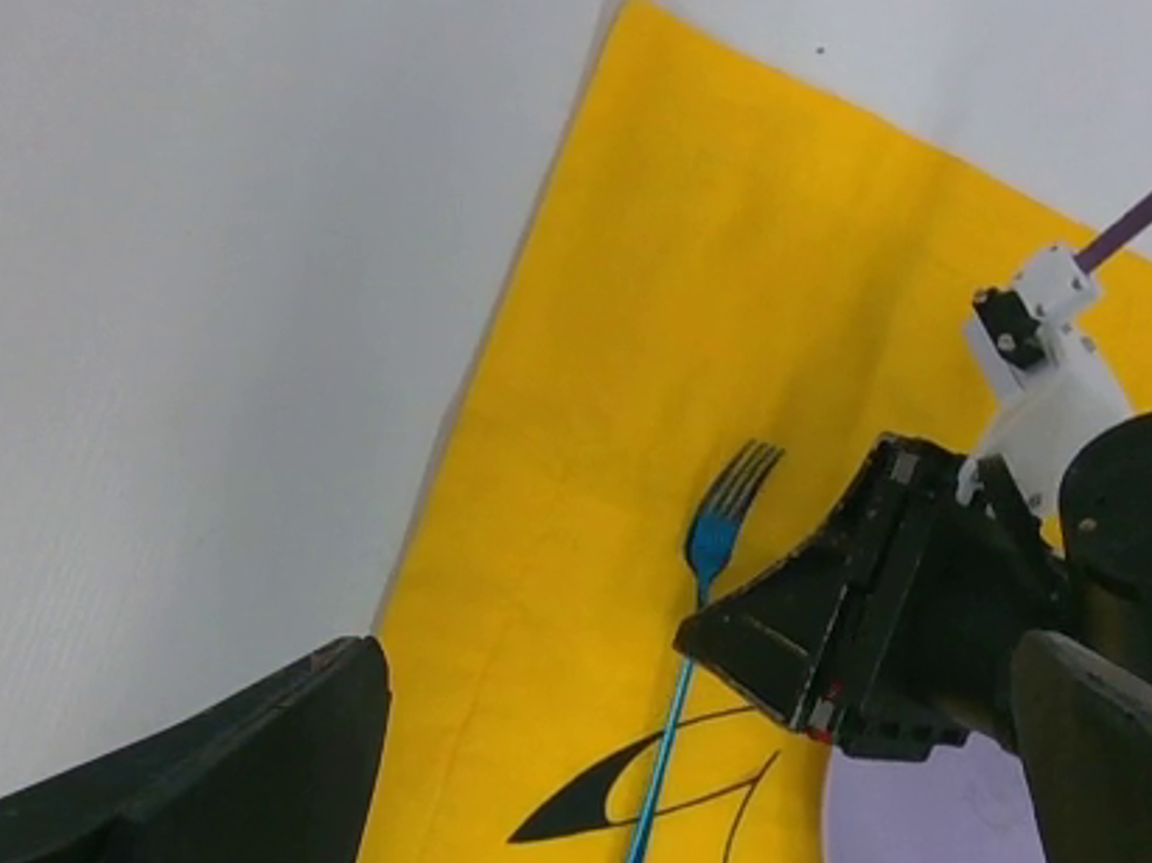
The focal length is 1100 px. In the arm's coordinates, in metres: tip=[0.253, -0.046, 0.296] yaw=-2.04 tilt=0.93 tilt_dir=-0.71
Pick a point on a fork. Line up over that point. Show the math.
Fork: pixel (721, 514)
Going straight down, the gripper lands at: (482, 584)
Offset right in the image ≈ 0.095 m
Offset up in the image ≈ 0.027 m
Image right, in the arm's axes = (cos(yaw), sin(yaw)) = (cos(-2.04), sin(-2.04)) = (-0.452, -0.892)
Image up, in the arm's axes = (-sin(yaw), cos(yaw)) = (0.892, -0.452)
Move = offset right × image right + offset up × image up = 0.095 × (-0.452, -0.892) + 0.027 × (0.892, -0.452) = (-0.019, -0.097) m
Target = tip + move = (0.253, -0.046) + (-0.019, -0.097) = (0.234, -0.143) m
Length of the move = √((-0.019)² + (-0.097)²) = 0.099 m
Lined up before moving (within 0.02 m)? 0.099 ≥ 0.02, so no
